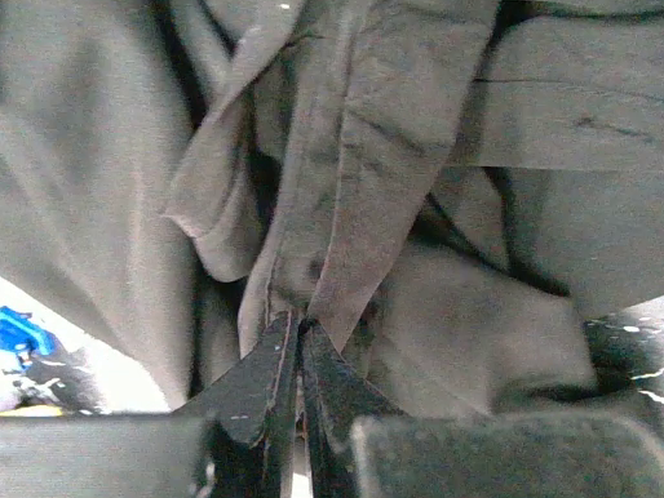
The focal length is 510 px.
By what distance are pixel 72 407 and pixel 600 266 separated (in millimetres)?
517

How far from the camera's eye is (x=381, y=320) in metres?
0.187

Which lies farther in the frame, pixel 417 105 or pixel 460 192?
pixel 460 192

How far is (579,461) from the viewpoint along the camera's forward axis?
1.28 inches

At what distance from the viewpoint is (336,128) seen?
138 mm

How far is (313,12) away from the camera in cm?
13.4

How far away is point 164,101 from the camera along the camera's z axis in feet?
0.481

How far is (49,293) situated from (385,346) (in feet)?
0.495

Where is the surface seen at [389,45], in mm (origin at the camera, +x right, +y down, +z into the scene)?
(14, -52, 131)

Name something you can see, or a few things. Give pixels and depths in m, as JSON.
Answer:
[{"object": "fabric", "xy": [354, 179], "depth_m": 0.138}]

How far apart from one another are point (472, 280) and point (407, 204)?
4.1cm

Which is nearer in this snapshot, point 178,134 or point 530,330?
point 178,134

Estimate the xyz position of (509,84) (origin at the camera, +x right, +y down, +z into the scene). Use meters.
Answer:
(0.050, -0.047, 0.146)

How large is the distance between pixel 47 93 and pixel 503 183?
0.478 feet

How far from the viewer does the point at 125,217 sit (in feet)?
0.547

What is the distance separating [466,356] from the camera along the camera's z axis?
7.20 inches

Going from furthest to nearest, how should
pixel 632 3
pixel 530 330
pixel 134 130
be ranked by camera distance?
pixel 530 330, pixel 134 130, pixel 632 3

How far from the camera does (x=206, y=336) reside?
0.184m
